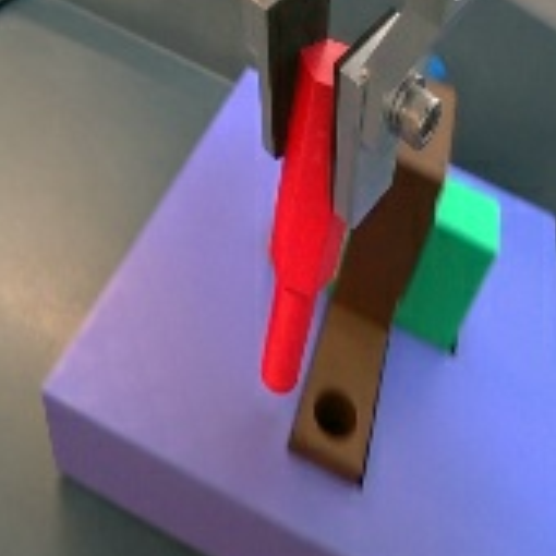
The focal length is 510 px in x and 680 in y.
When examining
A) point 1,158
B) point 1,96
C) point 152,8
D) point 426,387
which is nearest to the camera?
point 426,387

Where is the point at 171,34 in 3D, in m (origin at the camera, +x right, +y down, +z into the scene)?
(-0.094, -0.162, 0.452)

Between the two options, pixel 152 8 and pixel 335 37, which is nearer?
pixel 335 37

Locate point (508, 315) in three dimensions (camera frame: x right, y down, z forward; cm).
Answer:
(13.0, 1.6, 28.3)

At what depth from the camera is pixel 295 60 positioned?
136 millimetres

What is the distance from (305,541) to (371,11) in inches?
12.60

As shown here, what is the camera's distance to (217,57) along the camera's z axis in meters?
0.449

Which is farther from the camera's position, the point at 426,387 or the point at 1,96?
the point at 1,96

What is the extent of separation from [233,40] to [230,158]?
0.165m

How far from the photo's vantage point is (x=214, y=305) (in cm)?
24.7

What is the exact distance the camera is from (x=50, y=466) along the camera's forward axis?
24.7 cm

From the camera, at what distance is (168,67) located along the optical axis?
17.51 inches

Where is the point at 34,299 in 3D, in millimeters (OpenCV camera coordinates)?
(-138, 9, 294)

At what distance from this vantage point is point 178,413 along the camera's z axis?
213 mm

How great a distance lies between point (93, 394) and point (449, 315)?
6.49 inches

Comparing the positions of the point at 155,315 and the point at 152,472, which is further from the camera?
the point at 155,315

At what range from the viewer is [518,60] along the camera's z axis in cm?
38.1

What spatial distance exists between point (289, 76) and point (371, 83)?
0.103ft

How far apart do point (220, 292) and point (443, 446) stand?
0.117 m

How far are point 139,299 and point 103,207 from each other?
0.121 metres

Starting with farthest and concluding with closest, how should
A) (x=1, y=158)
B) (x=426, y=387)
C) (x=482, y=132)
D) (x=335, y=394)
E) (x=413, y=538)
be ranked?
1. (x=482, y=132)
2. (x=1, y=158)
3. (x=426, y=387)
4. (x=335, y=394)
5. (x=413, y=538)

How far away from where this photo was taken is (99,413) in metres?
0.207

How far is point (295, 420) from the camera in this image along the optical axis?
0.696 feet
